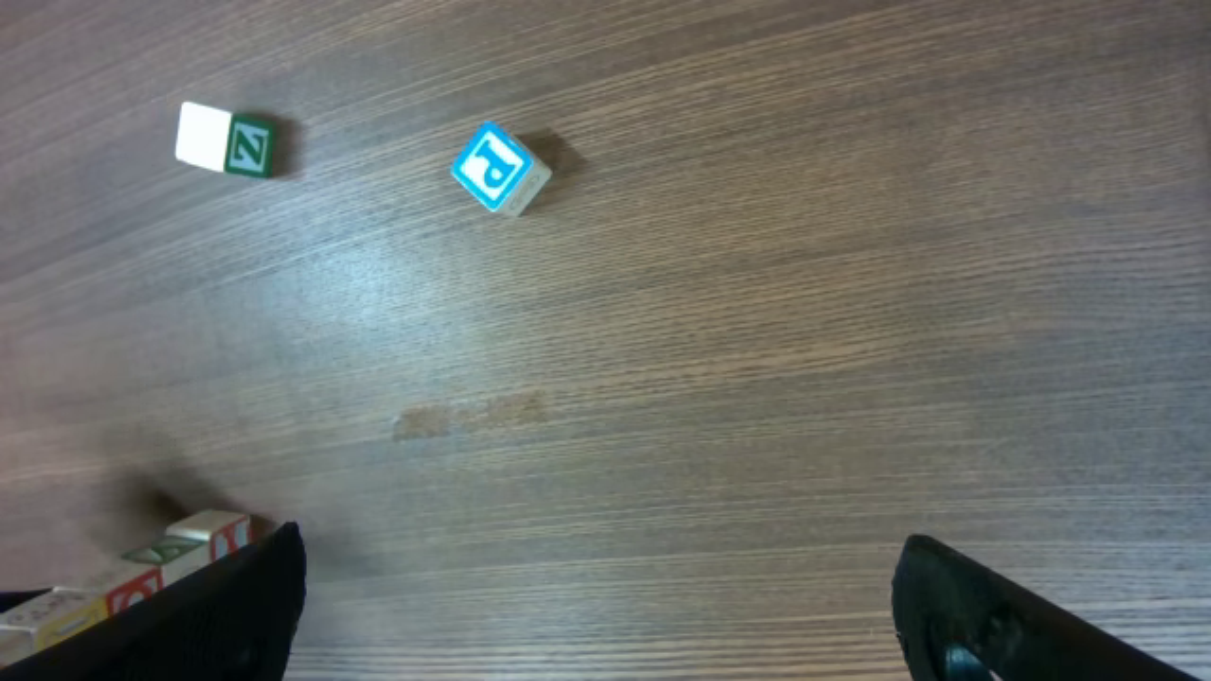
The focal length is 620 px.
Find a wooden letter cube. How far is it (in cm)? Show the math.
Pixel: (224, 140)
Endpoints: (218, 171), (232, 114)
Span in the image = sqrt((232 - 218)^2 + (171 - 114)^2) = 59 px
True span ≈ 2.9 cm
Distance from the camera = focal length * true span / span in the image = 620 * 2.9 / 59 = 30.5 cm
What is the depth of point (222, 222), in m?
0.344
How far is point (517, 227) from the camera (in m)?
0.305
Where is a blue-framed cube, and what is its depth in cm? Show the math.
Pixel: (498, 169)
Endpoints: (468, 144), (533, 200)
Span in the image = sqrt((533 - 468)^2 + (200 - 144)^2) = 86 px
True span ≈ 3.9 cm
Distance from the camera = focal length * true span / span in the image = 620 * 3.9 / 86 = 28.1 cm
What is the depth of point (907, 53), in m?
0.258
